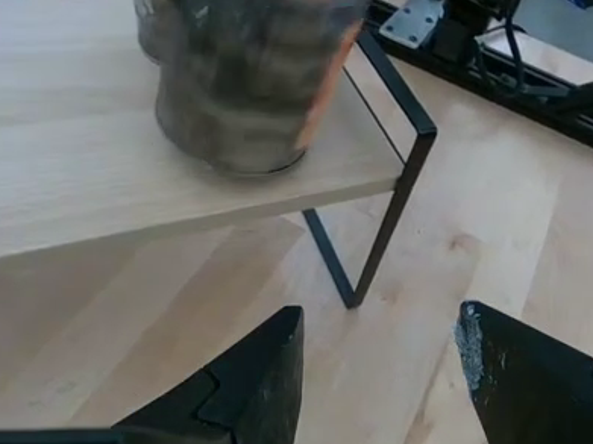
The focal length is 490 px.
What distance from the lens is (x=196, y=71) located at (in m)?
0.194

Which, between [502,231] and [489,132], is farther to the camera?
[489,132]

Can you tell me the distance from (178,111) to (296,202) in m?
0.069

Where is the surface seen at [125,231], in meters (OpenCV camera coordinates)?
(-0.074, 0.004, 0.219)

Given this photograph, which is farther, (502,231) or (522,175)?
(522,175)

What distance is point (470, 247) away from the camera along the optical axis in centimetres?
42.1

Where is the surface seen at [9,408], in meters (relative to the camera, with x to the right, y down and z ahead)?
(-0.173, 0.113, 0.306)

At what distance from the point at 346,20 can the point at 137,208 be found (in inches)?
4.79

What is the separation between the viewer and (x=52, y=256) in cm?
21.4

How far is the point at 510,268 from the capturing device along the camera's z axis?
41.1 centimetres

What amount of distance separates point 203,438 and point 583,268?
1.494ft

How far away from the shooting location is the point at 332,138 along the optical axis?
0.270m

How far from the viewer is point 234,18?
0.176 metres

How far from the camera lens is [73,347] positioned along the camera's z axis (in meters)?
0.333

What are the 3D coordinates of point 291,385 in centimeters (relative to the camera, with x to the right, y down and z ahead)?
(-0.1, 3.0, 8.8)

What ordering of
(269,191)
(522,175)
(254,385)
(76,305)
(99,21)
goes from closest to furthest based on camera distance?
(254,385) → (269,191) → (99,21) → (76,305) → (522,175)

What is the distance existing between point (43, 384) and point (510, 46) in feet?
1.819

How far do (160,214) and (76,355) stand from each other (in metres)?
0.161

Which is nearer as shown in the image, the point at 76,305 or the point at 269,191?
the point at 269,191

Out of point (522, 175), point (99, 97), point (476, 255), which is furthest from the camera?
point (522, 175)

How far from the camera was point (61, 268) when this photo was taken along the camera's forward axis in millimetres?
367

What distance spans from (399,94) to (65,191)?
6.47 inches

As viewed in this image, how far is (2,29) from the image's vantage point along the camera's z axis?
29.4 centimetres
